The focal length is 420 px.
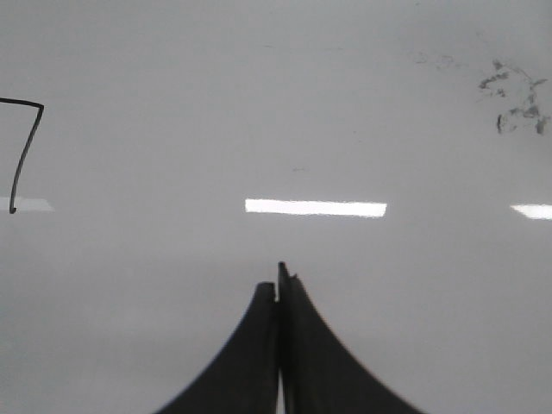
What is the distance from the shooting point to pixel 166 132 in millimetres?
335

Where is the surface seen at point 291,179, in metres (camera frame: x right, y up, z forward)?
(0.014, 0.013, 0.330)

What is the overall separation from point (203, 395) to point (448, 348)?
300 mm

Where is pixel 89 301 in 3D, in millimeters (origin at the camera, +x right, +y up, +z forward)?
(-140, -79, 326)

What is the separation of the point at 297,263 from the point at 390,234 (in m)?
0.074

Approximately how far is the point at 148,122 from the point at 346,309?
0.690ft

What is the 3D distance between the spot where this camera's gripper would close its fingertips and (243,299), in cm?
21.4

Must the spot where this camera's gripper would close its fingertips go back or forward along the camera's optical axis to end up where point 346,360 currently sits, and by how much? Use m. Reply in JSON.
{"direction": "back", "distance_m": 0.041}

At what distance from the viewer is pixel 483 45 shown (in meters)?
0.331

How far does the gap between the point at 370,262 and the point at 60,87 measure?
27.8 centimetres

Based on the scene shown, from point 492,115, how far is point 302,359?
31.3cm

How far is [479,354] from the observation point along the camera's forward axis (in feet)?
1.039

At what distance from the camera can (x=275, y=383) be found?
3.22 inches

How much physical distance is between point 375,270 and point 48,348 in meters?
0.254

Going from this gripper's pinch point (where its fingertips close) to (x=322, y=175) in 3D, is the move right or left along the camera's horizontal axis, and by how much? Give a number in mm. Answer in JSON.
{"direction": "right", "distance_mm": 35}

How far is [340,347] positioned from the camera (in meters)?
0.080

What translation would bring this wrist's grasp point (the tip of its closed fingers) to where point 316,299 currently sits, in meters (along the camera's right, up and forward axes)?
(0.030, -0.046, 0.206)

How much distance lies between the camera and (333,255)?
1.064 feet

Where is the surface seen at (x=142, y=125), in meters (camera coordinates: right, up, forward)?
(-0.103, 0.056, 0.335)

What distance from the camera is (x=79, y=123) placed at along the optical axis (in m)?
0.337

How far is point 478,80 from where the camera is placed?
0.330m

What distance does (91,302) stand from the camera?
32.6 cm
